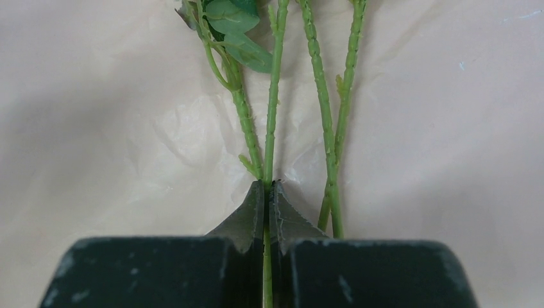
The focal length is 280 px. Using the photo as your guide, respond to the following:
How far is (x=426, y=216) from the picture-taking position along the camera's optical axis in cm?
13.1

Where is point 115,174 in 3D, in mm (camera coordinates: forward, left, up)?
(173, 97, -12)

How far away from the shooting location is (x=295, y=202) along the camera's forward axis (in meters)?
0.146

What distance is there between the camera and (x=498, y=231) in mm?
124

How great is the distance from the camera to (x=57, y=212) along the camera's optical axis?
0.179 meters

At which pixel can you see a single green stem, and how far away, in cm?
(274, 115), 14.4 cm

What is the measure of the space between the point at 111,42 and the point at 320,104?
15.1 centimetres

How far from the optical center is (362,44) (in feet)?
0.492

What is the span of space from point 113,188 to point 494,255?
0.205 metres

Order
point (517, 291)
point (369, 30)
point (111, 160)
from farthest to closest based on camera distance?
point (111, 160) → point (369, 30) → point (517, 291)

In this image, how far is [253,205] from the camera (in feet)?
0.348

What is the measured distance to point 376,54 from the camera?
0.484 ft

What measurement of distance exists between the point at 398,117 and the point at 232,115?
0.294 ft

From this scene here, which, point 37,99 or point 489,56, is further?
point 37,99

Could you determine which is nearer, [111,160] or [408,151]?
[408,151]

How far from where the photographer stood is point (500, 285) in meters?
0.121

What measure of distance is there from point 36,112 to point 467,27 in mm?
274

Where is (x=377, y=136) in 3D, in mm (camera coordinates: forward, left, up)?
(141, -55, 10)
